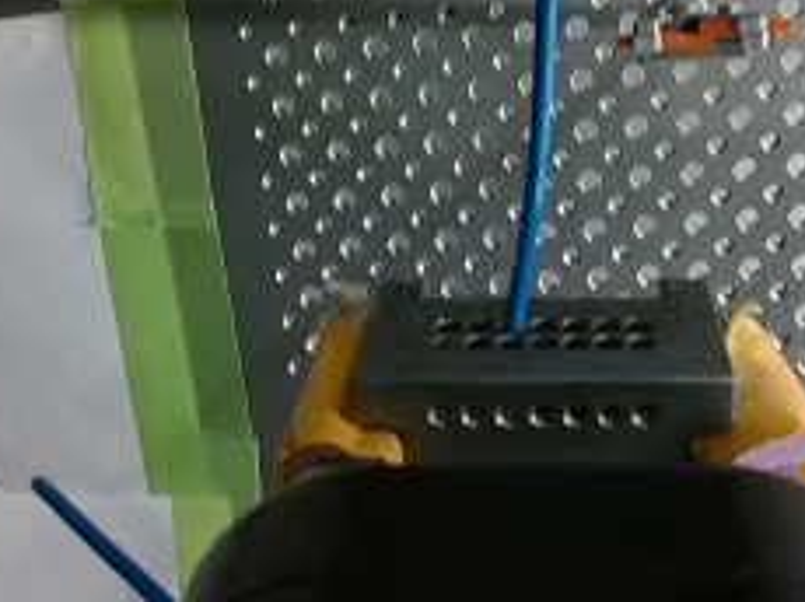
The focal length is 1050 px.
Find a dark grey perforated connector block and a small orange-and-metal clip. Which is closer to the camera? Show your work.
Dark grey perforated connector block: at (551, 348), depth ≈ 12.1 cm
Small orange-and-metal clip: at (698, 33), depth ≈ 24.6 cm
Compare the depths: 12.1 < 24.6
Closer: dark grey perforated connector block
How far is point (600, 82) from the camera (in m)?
0.41
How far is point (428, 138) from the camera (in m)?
0.42
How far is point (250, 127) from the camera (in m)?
0.42
